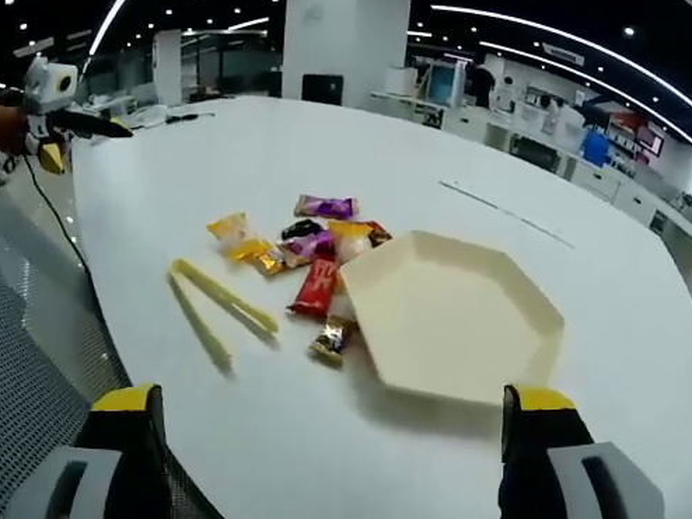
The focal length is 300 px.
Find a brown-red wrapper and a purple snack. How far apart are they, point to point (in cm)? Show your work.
Brown-red wrapper: pixel (314, 298), depth ≈ 25.2 cm
Purple snack: pixel (310, 206), depth ≈ 39.0 cm
Gap in the image plane ≈ 10.4 cm
Depth gap = 39.0 - 25.2 = 13.8 cm
Straight-line distance = √(gap in the image plane² + depth gap²) = √(10.4² + 13.8²) = 17.3 cm
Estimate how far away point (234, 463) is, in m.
0.143
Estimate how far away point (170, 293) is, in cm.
25.7
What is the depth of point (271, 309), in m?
0.255
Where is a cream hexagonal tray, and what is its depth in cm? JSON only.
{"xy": [457, 323], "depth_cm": 24.8}
